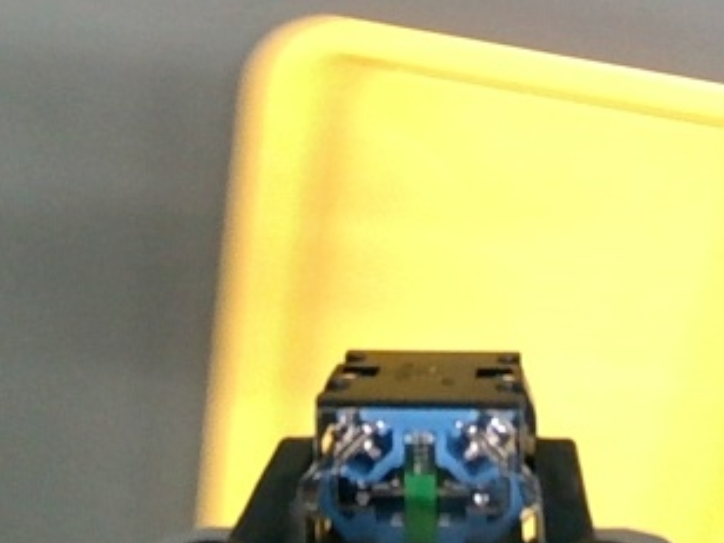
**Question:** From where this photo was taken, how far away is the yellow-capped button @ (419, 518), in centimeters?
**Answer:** 14.5

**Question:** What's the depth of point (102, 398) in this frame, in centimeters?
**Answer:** 47.8

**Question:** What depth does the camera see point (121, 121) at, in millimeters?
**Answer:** 421

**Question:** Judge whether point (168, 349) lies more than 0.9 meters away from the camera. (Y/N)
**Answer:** N

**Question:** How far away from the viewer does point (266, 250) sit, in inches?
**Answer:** 16.2

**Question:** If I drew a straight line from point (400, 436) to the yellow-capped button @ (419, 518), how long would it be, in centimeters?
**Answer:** 1.3

